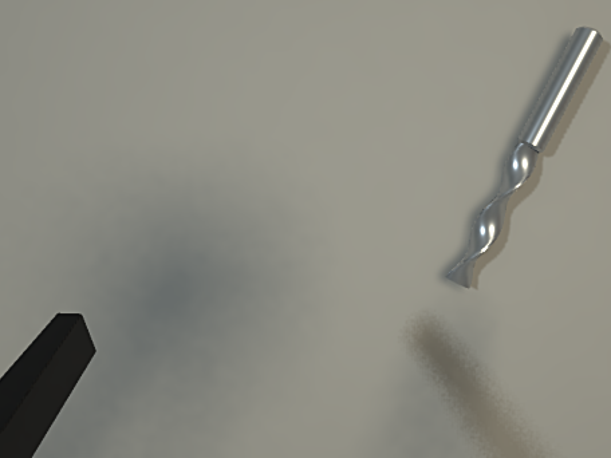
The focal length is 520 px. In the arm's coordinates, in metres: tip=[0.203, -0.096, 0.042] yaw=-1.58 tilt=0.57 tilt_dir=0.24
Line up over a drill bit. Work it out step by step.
Drill bit: at (529, 145)
Spot straight below the gripper: (408, 277)
Offset right in the image ≈ 0.034 m
Offset up in the image ≈ 0.041 m
Image right, in the arm's axes = (cos(yaw), sin(yaw)) = (cos(-1.58), sin(-1.58)) = (-0.009, -1.000)
Image up, in the arm's axes = (-sin(yaw), cos(yaw)) = (1.000, -0.009)
Move = offset right × image right + offset up × image up = 0.034 × (-0.009, -1.000) + 0.041 × (1.000, -0.009) = (0.041, -0.034) m
New position = tip + move = (0.203, -0.096) + (0.041, -0.034) = (0.244, -0.130) m
Length of the move = √(0.041² + (-0.034)²) = 0.053 m
Lined up before the move (within 0.02 m)? 0.053 ≥ 0.02, so no
